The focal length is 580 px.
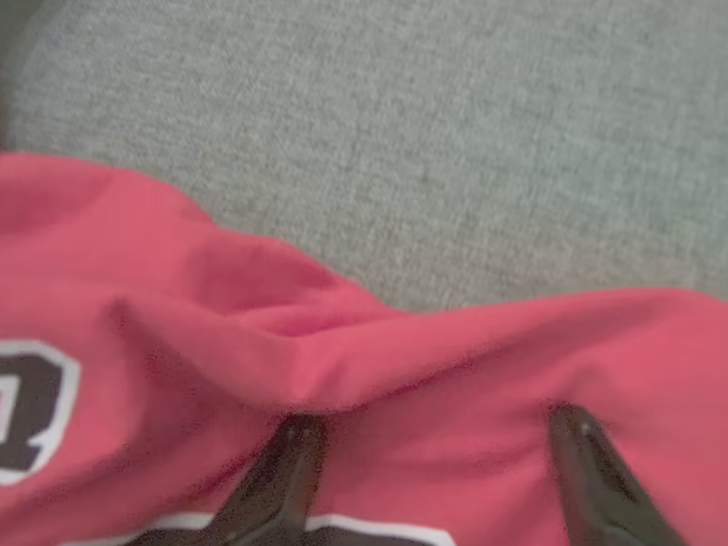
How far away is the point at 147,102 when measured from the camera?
0.139 metres

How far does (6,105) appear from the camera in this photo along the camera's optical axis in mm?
142

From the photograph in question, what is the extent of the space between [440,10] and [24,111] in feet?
0.310

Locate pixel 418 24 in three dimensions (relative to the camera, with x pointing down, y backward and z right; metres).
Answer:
(-0.055, -0.140, 0.013)

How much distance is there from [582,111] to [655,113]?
0.015 metres

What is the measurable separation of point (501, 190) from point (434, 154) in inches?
0.63

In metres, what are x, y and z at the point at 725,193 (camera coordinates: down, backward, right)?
(-0.016, -0.111, 0.071)

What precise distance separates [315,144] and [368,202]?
18 mm

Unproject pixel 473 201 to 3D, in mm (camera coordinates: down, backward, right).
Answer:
(-14, -119, 22)

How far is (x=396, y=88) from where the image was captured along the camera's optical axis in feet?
0.437

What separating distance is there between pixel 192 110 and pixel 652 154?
9.7 centimetres

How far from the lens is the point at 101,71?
14.4cm

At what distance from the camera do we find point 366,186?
0.407 feet

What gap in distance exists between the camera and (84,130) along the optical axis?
137mm

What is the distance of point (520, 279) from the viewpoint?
0.363 feet

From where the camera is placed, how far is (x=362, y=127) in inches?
5.12

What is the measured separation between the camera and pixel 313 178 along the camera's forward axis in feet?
0.414
